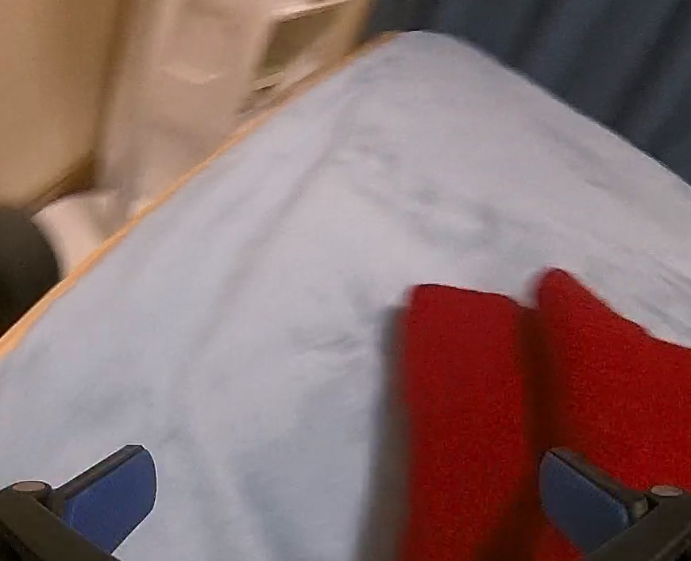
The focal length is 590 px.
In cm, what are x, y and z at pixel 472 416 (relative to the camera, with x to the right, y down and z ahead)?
(6.0, 6.3, 26.8)

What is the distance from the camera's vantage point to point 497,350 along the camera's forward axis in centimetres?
31.1

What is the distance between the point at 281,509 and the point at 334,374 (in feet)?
0.306

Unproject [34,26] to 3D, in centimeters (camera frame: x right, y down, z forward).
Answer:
(-44.6, -37.0, 71.0)

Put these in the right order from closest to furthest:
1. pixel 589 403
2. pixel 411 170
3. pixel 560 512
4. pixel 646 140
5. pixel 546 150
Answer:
pixel 560 512
pixel 589 403
pixel 411 170
pixel 546 150
pixel 646 140

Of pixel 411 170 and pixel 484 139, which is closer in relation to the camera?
pixel 411 170

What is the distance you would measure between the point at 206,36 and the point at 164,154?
9.26 inches

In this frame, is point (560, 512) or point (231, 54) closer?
point (560, 512)

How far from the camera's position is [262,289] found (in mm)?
349

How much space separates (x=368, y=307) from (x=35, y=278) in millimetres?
506

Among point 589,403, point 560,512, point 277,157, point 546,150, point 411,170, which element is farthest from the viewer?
point 546,150

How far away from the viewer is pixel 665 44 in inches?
45.81

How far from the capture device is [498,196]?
2.047ft

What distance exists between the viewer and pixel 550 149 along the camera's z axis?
90.9cm

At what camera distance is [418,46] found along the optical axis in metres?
1.083

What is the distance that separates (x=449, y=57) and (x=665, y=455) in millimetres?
1009

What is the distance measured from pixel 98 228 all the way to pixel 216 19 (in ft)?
1.335

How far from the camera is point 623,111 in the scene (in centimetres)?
127.4

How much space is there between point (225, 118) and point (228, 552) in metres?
0.877

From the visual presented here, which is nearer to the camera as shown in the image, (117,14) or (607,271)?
(607,271)

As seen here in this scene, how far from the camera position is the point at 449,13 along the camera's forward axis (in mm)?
1247

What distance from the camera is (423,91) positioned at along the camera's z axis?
2.749ft

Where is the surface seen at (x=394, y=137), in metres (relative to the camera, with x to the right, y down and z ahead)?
(0.052, -0.155, 0.628)
